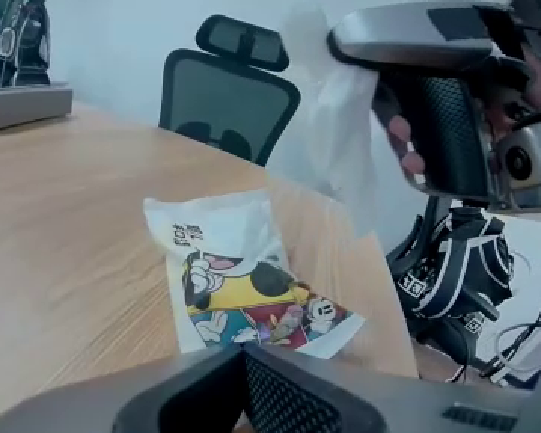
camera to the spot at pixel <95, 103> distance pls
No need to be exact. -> 138 cm
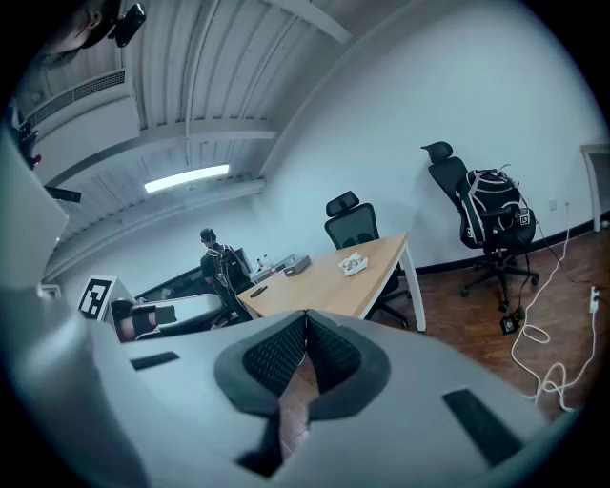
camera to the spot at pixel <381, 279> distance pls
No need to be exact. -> 45 cm
